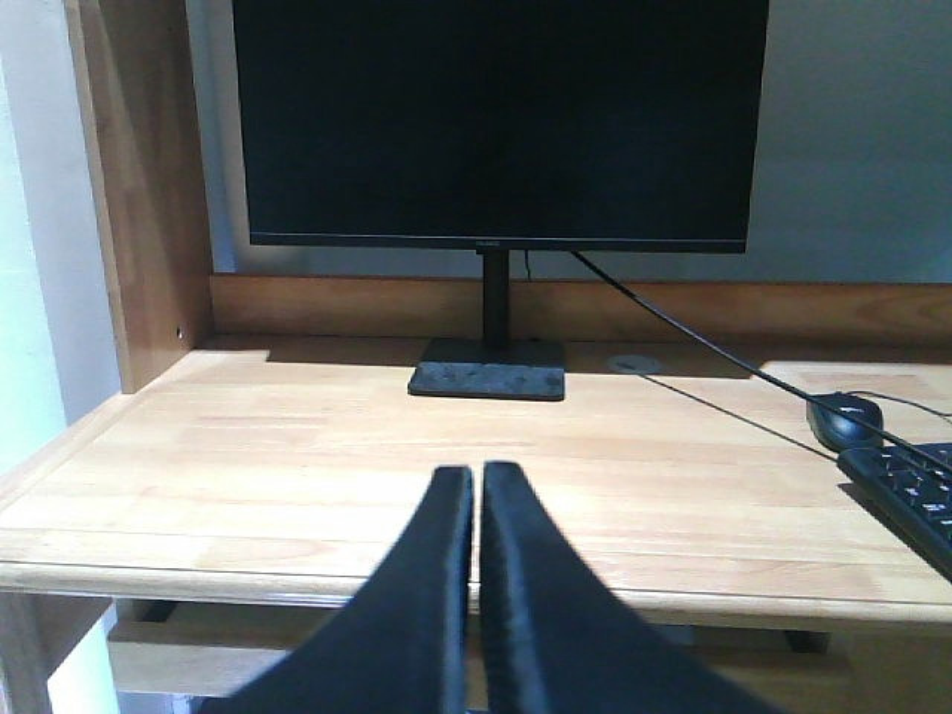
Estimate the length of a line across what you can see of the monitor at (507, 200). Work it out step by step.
Actual size ≈ 51.4 cm
Endpoints: (247, 200), (748, 200)
Size in pixels = 748 − 247 = 501 px
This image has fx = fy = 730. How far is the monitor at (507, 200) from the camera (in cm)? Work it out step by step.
Depth = focal length × actual size / size in pixels = 730 × 51.4 / 501 = 74.9 cm
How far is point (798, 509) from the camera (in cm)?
58.5
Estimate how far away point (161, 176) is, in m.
0.810
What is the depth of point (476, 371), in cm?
81.5
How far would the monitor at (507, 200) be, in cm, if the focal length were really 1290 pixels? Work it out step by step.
Depth = focal length × actual size / size in pixels = 1290 × 51.4 / 501 = 132.3 cm
